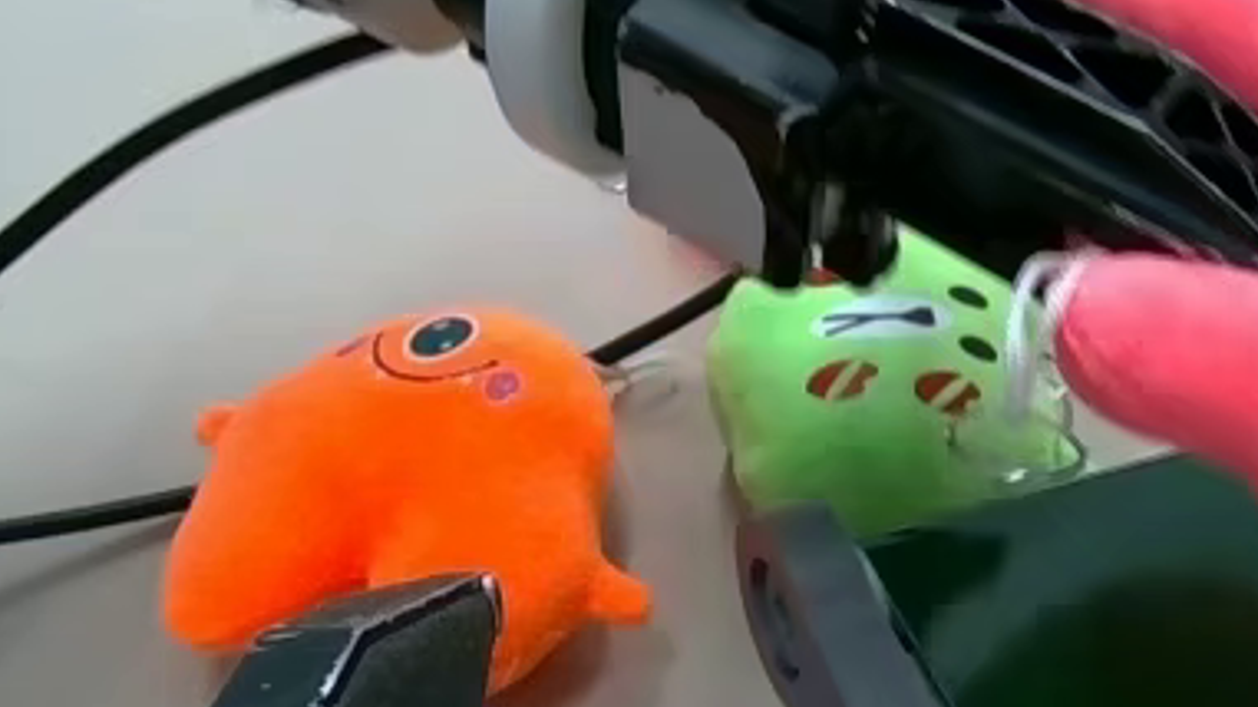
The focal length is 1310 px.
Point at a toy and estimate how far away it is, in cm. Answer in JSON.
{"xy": [447, 444], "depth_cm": 26.4}
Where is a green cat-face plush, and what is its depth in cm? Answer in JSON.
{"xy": [860, 401], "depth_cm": 27.2}
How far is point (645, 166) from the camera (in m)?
0.181
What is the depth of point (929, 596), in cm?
22.0
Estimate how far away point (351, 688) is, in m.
0.072
